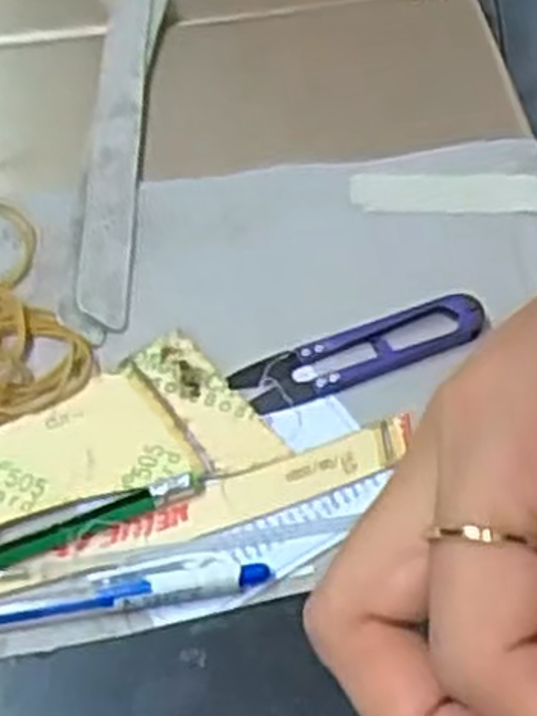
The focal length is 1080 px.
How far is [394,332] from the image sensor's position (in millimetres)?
395

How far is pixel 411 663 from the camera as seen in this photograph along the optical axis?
0.598 ft

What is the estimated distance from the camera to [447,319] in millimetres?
396

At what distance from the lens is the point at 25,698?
0.279m

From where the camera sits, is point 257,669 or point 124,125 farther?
point 124,125

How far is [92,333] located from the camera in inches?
15.73

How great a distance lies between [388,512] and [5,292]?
256 millimetres

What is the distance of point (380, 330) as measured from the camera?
0.395m

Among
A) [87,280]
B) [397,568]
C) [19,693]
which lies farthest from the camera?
[87,280]

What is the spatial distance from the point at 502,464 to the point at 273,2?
39.4 centimetres

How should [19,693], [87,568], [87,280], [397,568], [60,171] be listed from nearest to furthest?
[397,568], [19,693], [87,568], [87,280], [60,171]

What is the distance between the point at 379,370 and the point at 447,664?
0.231 m

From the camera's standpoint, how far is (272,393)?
38.3cm

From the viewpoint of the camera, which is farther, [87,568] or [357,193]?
[357,193]

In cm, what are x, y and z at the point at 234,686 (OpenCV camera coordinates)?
(-0.9, 8.6, 28.0)

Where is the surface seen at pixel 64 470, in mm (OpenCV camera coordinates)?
(-68, 38, 365)

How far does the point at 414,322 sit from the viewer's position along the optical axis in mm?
397

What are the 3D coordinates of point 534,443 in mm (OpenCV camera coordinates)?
(41, 13, 163)

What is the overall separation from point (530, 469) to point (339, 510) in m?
0.201

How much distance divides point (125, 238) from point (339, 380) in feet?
0.345

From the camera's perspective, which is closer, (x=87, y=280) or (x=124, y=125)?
(x=87, y=280)

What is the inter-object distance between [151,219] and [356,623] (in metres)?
0.274

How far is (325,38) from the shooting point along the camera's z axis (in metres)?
0.508
